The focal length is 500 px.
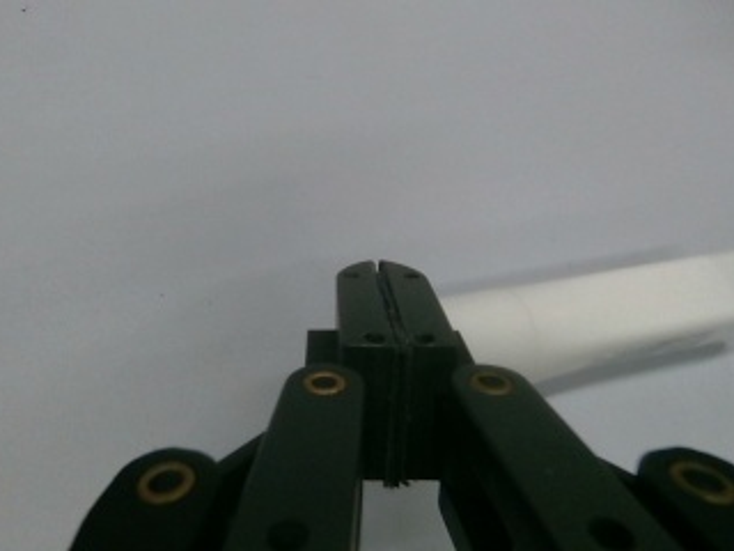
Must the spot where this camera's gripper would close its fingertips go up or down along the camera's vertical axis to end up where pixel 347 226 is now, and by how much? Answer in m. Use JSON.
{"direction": "up", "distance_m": 0.023}

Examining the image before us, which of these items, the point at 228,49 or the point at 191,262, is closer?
the point at 191,262

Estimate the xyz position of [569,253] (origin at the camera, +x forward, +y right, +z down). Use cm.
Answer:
(15.5, 6.1, -0.7)

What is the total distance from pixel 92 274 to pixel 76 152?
0.161 ft

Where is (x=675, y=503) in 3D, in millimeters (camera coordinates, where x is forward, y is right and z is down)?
(56, 33, 25)

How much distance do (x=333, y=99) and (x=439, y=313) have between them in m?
0.12

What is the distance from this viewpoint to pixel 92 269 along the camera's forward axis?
0.13m

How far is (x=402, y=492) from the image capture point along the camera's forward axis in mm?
111

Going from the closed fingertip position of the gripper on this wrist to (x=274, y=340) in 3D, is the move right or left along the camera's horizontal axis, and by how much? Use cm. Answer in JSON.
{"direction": "left", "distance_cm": 2.4}

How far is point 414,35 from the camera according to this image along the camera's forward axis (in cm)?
20.4

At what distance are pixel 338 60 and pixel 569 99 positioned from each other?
0.289 ft

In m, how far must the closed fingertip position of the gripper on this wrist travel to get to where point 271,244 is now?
0.04

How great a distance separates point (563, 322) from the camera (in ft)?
0.38

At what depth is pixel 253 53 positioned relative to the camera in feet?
0.62

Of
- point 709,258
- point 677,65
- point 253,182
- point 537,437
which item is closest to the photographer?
point 537,437

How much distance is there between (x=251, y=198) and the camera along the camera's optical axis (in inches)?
6.03

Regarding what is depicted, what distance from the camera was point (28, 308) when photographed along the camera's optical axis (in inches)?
4.98

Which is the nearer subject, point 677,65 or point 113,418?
point 113,418

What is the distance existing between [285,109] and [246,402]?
10.5 cm

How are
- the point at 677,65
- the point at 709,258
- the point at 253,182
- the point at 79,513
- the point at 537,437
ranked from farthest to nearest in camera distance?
the point at 677,65 > the point at 253,182 > the point at 709,258 > the point at 79,513 > the point at 537,437

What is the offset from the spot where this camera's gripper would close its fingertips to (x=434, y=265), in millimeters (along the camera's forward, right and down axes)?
(34, 20, -11)

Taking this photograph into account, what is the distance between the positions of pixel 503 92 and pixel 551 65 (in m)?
0.03

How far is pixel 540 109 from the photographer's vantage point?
0.19m

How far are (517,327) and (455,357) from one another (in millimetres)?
39

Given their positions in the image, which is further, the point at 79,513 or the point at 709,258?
the point at 709,258

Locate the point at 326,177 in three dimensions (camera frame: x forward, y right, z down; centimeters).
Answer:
(16.1, -1.3, -3.2)

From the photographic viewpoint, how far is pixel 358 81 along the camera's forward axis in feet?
0.61
